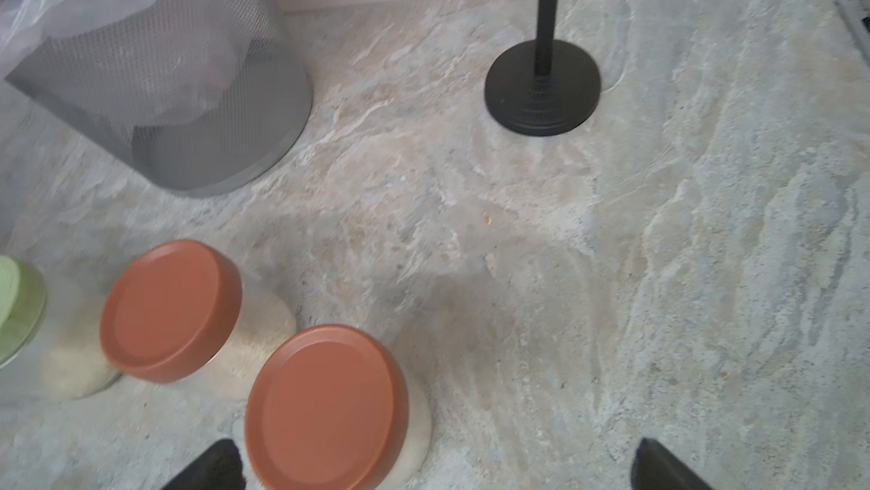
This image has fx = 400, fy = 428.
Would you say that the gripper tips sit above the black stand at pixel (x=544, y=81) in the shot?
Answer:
no
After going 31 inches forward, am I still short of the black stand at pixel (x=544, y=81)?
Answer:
no
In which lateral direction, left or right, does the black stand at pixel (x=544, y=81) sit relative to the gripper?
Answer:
right
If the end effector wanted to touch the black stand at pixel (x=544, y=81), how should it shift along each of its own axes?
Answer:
right by 4.3 inches, up by 1.3 inches and forward by 13.8 inches
